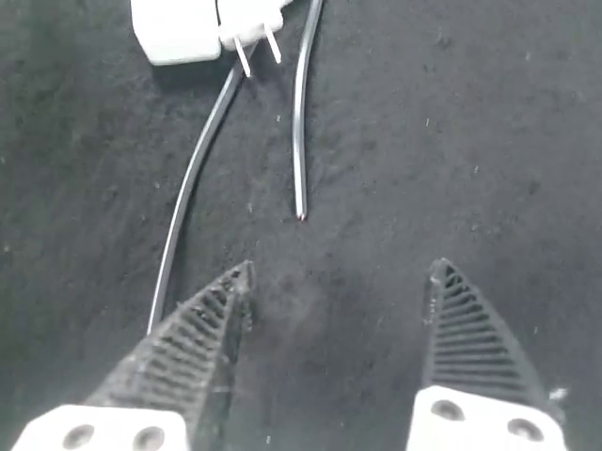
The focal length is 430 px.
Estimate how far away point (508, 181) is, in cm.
17.8
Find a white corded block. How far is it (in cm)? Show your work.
Location: (176, 32)
Edge pixels: (136, 33), (218, 26)
Size in pixels = sqrt((218 - 136)^2 + (33 - 26)^2) = 82 px
Real size ≈ 3.0 cm
Distance = focal length * real size / size in pixels = 430 * 3.0 / 82 = 15.7 cm
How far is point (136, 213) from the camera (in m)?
0.162
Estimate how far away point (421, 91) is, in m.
0.182
